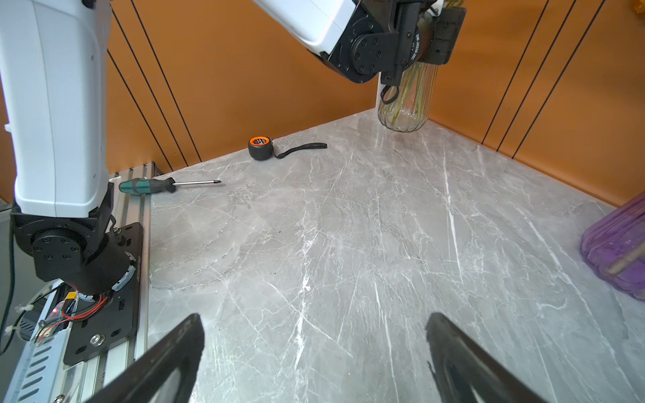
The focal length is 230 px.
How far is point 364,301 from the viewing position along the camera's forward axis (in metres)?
0.29

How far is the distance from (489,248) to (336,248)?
0.746ft

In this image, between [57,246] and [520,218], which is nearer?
[57,246]

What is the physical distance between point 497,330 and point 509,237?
152mm

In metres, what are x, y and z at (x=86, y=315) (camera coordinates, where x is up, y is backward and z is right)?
(-0.143, -0.286, -0.289)

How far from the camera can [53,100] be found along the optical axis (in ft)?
0.59

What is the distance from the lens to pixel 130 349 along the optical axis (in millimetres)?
268

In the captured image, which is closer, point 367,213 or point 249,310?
point 249,310

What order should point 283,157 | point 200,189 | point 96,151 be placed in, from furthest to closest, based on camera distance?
point 283,157 > point 200,189 > point 96,151

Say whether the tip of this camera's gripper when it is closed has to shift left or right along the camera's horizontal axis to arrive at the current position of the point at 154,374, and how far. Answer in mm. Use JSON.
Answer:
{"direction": "left", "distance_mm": 47}

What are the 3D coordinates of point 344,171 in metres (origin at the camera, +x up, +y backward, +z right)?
(0.048, -0.491, 0.065)

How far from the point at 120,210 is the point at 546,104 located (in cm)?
85.7

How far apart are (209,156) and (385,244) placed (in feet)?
1.70

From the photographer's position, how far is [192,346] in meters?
0.09

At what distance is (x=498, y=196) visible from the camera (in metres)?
0.41

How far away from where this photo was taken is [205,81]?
1.738ft

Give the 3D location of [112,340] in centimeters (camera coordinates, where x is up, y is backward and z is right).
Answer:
(-16.2, -26.8, -24.0)

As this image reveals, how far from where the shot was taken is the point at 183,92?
52.2cm

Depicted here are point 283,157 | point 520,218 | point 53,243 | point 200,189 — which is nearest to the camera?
point 53,243

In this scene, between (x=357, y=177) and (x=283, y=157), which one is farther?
(x=283, y=157)

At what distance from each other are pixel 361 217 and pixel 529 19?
47.5 centimetres

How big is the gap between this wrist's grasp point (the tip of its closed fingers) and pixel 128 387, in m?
0.06

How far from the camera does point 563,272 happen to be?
0.30 metres

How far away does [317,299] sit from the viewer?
296 mm

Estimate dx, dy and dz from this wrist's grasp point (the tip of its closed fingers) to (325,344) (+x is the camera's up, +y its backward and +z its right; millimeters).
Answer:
(-110, -165, 13)

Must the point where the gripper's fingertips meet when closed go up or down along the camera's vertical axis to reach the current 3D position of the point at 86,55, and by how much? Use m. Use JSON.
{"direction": "up", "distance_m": 0.151}

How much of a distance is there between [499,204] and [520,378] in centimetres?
26.0
